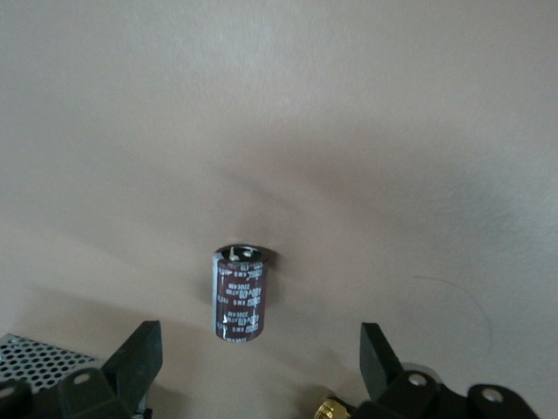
Work out how far the capacitor is from the camera's viewpoint.
Answer:
approximately 17.1 cm
how wide would u say the capacitor is
Answer:
approximately 2.7 cm
What's the end-to-end length of the capacitor?
Answer:
approximately 5.2 cm
